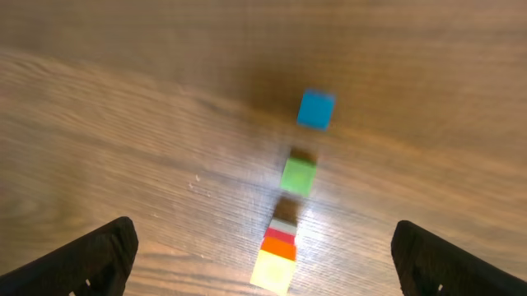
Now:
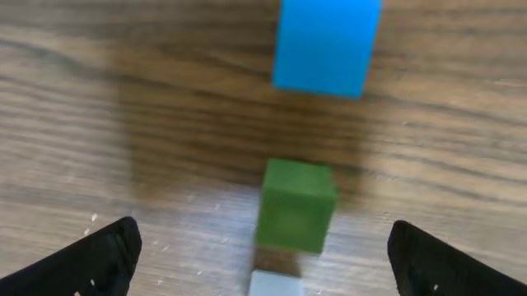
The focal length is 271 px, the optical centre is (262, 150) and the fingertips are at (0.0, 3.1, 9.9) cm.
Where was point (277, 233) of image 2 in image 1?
[291, 181]
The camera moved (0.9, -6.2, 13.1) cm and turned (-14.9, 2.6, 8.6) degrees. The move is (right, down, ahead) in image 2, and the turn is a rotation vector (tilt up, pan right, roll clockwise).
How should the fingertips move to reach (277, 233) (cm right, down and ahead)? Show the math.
Match in image 1: (291, 181)
Lens distortion: small
Corrected for the turn = (291, 181) rotated by (14.9, -2.6, -8.6) degrees = (278, 107)
Disparity in y = 107 - 233 = -126 px
Pixels from centre = 107 - 150 = -43 px
Depth = (focal length × move down - pixels from centre × move ahead) / disparity = (271 × (-6.2) - (-43) × 13.1) / (-126) = (-1680.2 - (-563.3)) / (-126) = -1116.9 / (-126) = 8.9 cm
Right of the camera = (x - centre x) × depth / focal length = (277 - 262) × 8.9 / 271 = 0.5 cm
Down from the camera = (y - centre y) × depth / focal length = (233 - 150) × 8.9 / 271 = 2.7 cm
Offset = (right, down, depth) - fingertips = (0.5, 2.7, 8.9) - (0.0, 3.1, 9.9) = (0.5, -0.4, -1.0) cm
Between the fingers? yes
